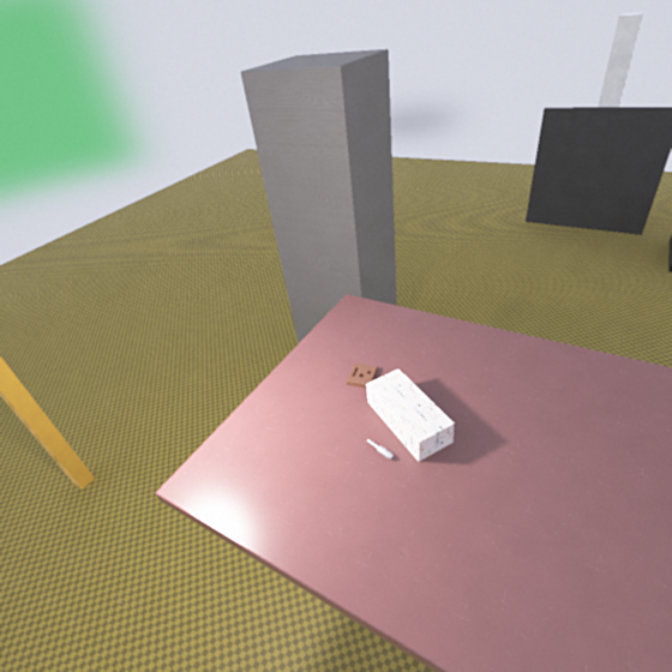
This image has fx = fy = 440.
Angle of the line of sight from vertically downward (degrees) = 52
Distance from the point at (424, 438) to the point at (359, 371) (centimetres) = 26.9
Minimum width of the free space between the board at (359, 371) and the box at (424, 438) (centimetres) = 3.3
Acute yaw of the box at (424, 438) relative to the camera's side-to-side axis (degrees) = 62
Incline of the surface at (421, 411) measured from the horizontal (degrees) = 0
